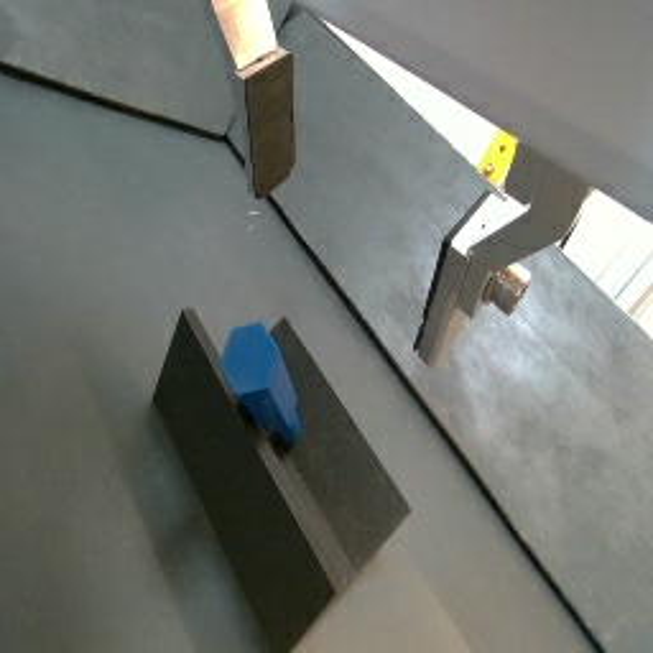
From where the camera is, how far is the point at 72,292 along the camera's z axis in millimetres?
231

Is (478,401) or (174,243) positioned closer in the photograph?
(174,243)

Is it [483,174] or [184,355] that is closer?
[184,355]

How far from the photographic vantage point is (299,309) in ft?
1.19

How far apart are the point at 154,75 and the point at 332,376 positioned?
1.021 ft

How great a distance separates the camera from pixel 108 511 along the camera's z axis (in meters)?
0.17

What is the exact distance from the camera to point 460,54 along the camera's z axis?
0.07 m

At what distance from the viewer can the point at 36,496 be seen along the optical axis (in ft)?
0.52

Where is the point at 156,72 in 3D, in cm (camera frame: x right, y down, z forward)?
(-17.3, -20.5, 42.2)

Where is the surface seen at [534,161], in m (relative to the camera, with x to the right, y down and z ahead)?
(0.049, -0.028, 0.090)

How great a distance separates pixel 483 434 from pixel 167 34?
0.45m

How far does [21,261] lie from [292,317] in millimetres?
191

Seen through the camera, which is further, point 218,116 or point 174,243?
point 218,116

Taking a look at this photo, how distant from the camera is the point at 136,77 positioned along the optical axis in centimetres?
40.5

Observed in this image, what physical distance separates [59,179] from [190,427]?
0.627 feet

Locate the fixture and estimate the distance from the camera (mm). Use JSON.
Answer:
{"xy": [276, 488], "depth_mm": 163}

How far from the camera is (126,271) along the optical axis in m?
0.27

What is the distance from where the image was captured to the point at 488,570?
287mm
